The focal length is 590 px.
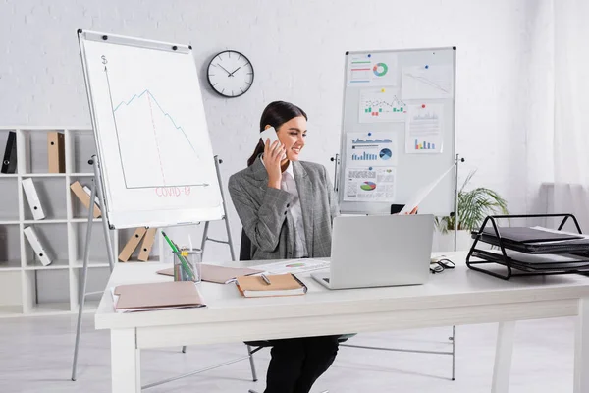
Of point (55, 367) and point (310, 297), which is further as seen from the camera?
point (55, 367)

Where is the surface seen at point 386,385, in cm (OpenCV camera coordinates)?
(38, 79, 246)

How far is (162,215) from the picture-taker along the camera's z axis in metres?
2.08

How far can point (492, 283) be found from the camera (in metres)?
1.48

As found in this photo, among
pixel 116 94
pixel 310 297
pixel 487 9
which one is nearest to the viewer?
pixel 310 297

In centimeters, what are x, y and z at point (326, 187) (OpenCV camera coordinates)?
(12, -4, 232)

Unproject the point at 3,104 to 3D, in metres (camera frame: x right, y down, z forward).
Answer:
(-1.89, -0.60, 3.85)

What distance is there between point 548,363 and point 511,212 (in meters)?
1.95

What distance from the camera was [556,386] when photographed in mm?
2428

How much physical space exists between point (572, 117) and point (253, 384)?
277 centimetres

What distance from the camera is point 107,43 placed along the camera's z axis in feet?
6.99

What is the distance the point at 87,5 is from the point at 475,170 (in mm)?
2956

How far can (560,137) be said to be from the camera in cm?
406

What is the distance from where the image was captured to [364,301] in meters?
1.32

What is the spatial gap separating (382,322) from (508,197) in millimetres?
3444

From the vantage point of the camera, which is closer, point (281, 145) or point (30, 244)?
point (281, 145)

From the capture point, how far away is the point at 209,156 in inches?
91.1

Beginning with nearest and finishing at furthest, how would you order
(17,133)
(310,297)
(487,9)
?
(310,297) < (17,133) < (487,9)

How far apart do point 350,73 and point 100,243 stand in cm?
215

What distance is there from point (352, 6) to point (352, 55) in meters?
1.41

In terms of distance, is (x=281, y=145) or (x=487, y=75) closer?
(x=281, y=145)

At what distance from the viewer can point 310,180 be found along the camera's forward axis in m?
2.28

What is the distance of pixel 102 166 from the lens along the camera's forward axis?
1974 mm
